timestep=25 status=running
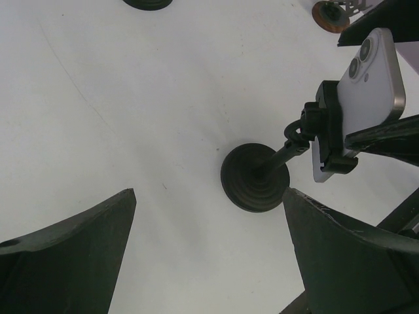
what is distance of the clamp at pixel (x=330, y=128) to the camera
Approximately 21.8 centimetres
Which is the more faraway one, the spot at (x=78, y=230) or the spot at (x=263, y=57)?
The spot at (x=263, y=57)
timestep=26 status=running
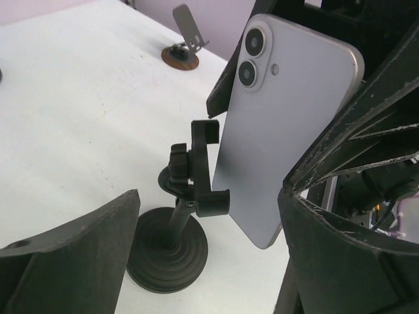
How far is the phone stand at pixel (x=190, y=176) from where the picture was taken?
Approximately 19.2 centimetres
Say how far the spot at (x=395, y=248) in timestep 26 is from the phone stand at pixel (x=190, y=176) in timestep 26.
Approximately 14.5 centimetres
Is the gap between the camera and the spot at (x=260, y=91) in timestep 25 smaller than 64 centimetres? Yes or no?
Yes
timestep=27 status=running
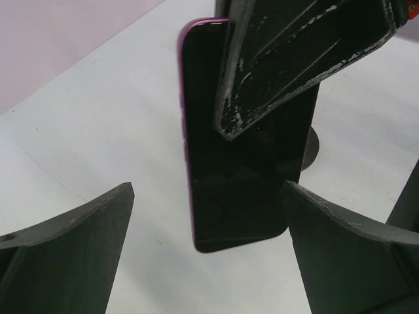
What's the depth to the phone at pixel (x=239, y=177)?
Approximately 14.9 centimetres
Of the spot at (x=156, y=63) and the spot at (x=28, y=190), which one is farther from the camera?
The spot at (x=156, y=63)
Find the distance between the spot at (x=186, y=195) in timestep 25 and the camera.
Approximately 38.6 centimetres
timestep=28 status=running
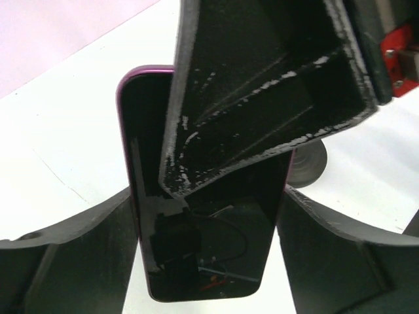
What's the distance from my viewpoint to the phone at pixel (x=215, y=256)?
Approximately 14.3 centimetres
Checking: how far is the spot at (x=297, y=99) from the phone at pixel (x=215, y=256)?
Approximately 9.9 centimetres
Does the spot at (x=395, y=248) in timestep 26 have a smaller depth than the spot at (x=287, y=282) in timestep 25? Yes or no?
Yes
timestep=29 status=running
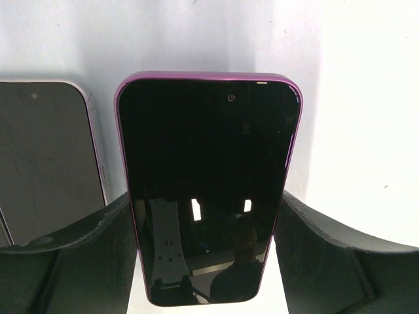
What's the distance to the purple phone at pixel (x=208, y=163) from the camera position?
Approximately 11.4 centimetres
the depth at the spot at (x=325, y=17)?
Approximately 12.1 centimetres
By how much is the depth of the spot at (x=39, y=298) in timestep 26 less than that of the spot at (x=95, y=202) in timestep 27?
5.5 centimetres
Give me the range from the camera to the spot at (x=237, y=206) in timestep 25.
Approximately 39.6 centimetres
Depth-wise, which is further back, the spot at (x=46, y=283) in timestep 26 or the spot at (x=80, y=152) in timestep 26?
The spot at (x=80, y=152) in timestep 26
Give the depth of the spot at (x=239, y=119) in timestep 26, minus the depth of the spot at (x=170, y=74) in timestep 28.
7.7 centimetres
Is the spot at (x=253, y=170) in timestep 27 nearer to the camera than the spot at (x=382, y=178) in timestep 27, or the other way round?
The spot at (x=253, y=170) in timestep 27
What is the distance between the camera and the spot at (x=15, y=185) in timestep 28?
Approximately 43.8 centimetres
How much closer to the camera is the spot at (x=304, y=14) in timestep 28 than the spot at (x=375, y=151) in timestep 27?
35.7 centimetres
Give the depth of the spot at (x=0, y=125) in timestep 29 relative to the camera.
Approximately 14.4 centimetres
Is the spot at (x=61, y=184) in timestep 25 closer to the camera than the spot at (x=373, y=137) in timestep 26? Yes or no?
No
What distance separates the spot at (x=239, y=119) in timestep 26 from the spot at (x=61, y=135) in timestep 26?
Approximately 35.0 centimetres
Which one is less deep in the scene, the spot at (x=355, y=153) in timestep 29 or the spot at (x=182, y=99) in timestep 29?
The spot at (x=182, y=99) in timestep 29
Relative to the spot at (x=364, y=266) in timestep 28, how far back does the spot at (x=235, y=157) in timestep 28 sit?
Approximately 3.7 centimetres
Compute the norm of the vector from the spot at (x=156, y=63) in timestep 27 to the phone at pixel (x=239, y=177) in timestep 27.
Approximately 53.5 centimetres
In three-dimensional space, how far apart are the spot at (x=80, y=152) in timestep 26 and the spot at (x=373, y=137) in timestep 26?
Approximately 39.2 centimetres
